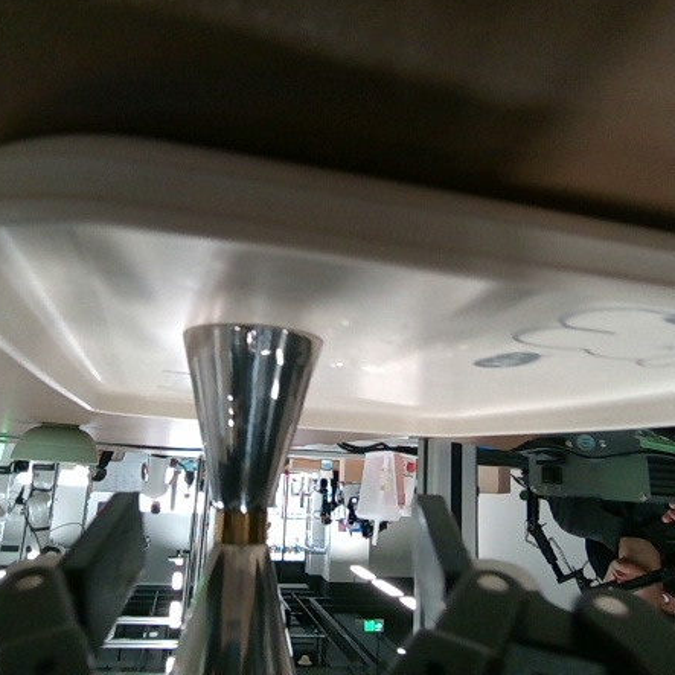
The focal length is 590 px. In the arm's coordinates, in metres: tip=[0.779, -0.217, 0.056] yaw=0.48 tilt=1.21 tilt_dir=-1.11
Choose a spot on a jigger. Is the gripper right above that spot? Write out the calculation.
Jigger: at (250, 369)
Where the gripper would land: (280, 469)
Error right in the image ≈ -0.008 m
Error up in the image ≈ 0.020 m
Image right, in the arm's axes = (cos(yaw), sin(yaw)) = (cos(0.48), sin(0.48)) = (0.887, 0.462)
Image up, in the arm's axes = (-sin(yaw), cos(yaw)) = (-0.462, 0.887)
Move = error right * image right + error up * image up = -0.008 * (0.887, 0.462) + 0.020 * (-0.462, 0.887) = (-0.016, 0.014) m
New position = tip + move = (0.779, -0.217) + (-0.016, 0.014) = (0.763, -0.203) m
Length of the move = sqrt((-0.016)^2 + 0.014^2) = 0.021 m
Lined up (within 0.02 m)? 0.021 >= 0.02, so no
